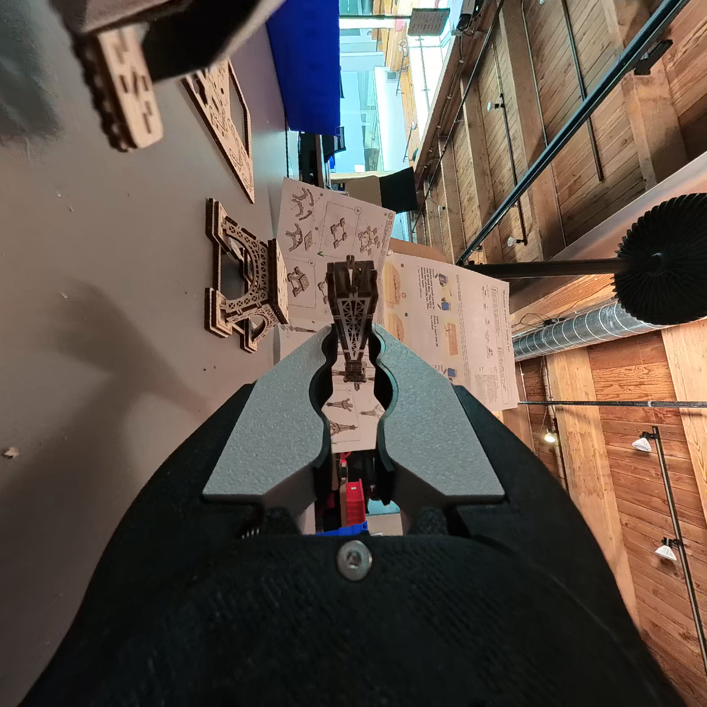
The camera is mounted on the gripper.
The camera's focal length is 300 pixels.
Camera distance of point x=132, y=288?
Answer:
Approximately 4.4in.
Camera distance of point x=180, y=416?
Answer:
Approximately 5.4in.
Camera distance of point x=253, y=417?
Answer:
Approximately 3.2in.
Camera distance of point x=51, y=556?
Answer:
Approximately 3.0in.
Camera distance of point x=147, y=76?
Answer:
Approximately 3.3in.
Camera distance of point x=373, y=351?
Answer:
Approximately 4.7in.
